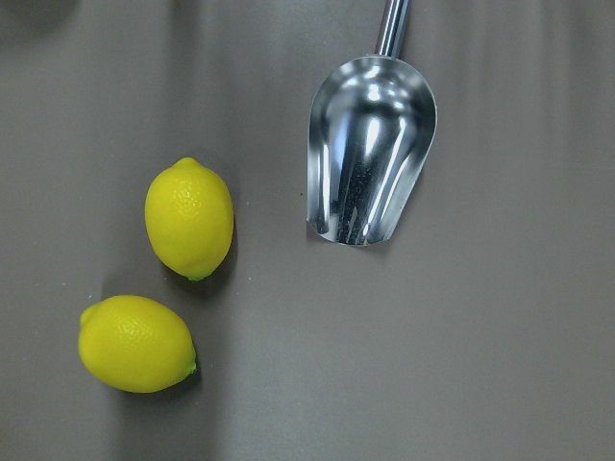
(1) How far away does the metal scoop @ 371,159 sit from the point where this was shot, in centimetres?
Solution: 34.9
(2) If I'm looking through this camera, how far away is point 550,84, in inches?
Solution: 15.0
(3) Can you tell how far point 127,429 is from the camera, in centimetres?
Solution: 37.3
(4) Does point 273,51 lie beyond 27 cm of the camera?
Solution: Yes.
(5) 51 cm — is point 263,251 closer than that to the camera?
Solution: Yes.
